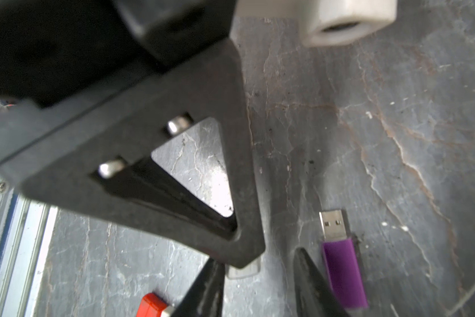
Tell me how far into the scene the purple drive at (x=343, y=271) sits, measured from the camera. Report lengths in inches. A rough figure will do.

It's about 4 inches away.

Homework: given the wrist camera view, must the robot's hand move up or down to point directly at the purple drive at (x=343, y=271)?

Shift down.

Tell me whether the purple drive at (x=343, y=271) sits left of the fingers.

No.

